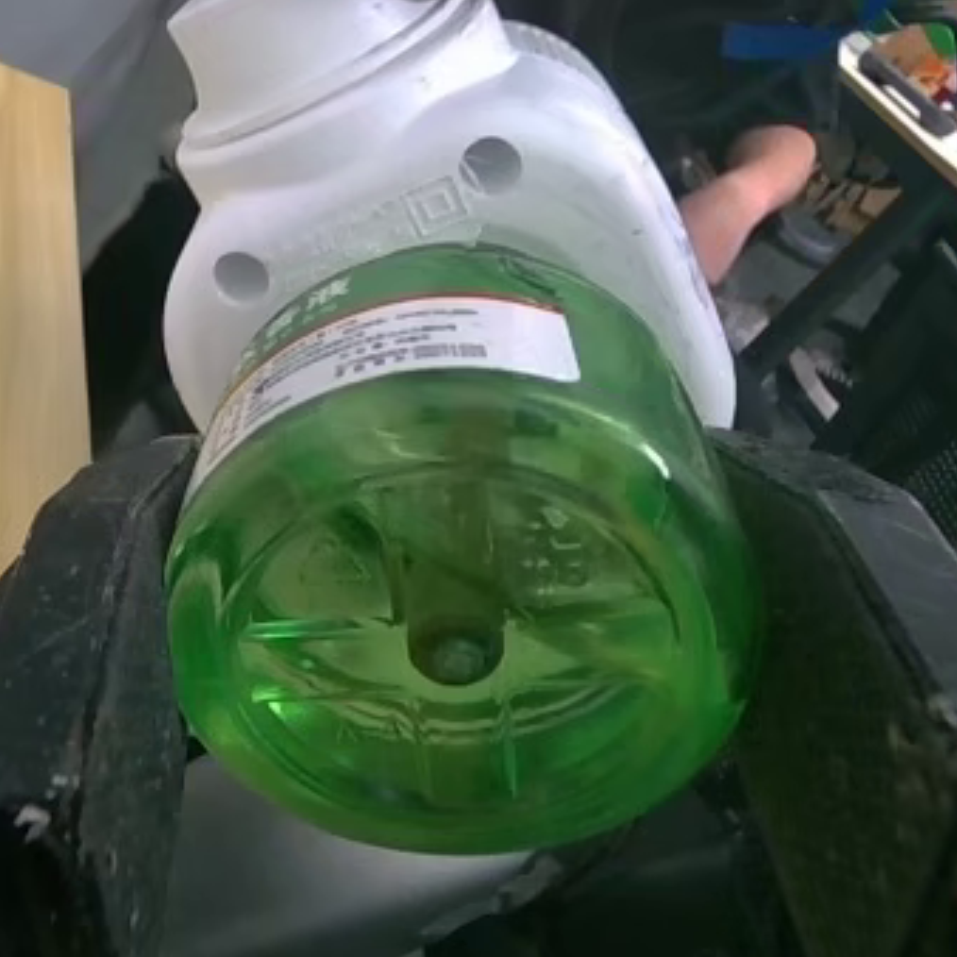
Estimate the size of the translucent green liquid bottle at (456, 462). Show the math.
Actual size ≈ 5.1 cm
Endpoints: (448, 249), (473, 851)
Apparent size = √((473 - 448)² + (851 - 249)²) = 603 px
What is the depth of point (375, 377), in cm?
8.0
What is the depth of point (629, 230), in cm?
11.0
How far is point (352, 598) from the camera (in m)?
0.083
